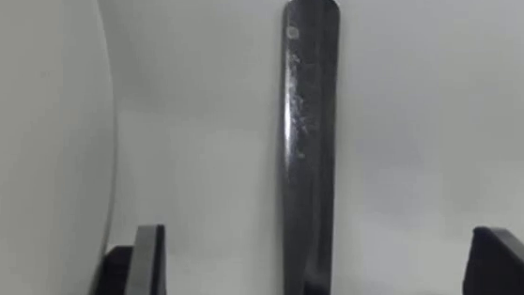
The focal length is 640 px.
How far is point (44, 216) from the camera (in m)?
0.167
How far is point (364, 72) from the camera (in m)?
0.183
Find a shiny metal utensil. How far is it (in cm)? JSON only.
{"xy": [313, 10], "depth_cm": 18.2}
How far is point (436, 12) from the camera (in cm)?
18.6
